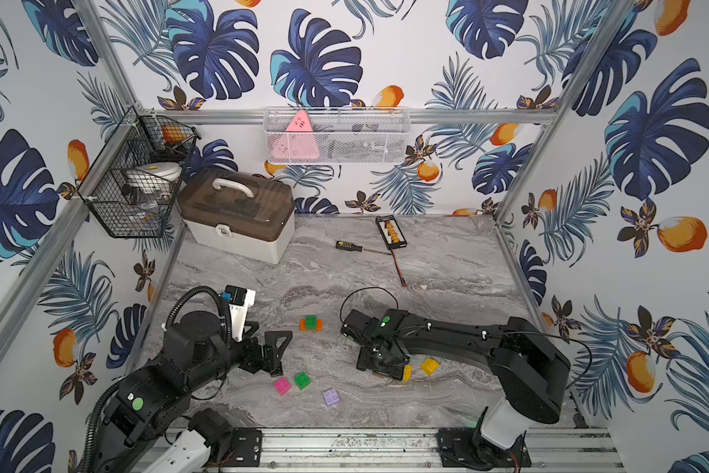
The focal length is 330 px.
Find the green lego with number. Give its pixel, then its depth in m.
(303, 380), 0.846 m
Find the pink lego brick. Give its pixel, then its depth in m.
(282, 385), 0.835 m
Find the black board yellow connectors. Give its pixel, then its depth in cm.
(388, 227), 118.1 cm
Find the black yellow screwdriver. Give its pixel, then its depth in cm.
(339, 244), 111.9 cm
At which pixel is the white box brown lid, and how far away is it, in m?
(248, 214), 0.942 m
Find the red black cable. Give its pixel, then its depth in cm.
(403, 281), 105.0 cm
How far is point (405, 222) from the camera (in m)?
1.22
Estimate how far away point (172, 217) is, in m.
1.19
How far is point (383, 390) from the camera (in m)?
0.85
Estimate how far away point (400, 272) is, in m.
1.08
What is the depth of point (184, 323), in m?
0.47
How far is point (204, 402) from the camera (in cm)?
82.6
